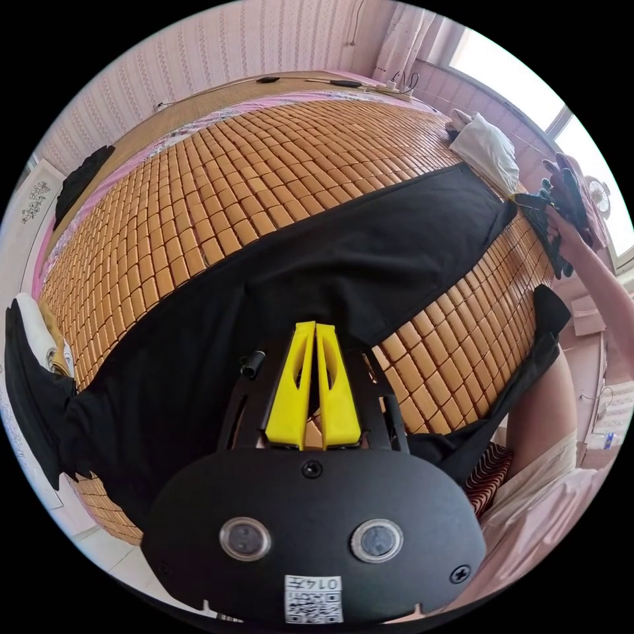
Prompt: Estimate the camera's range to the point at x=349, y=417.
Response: 6.7 centimeters

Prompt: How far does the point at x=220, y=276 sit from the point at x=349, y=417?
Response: 18.0 centimeters

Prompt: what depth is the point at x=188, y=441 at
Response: 13.9 centimeters

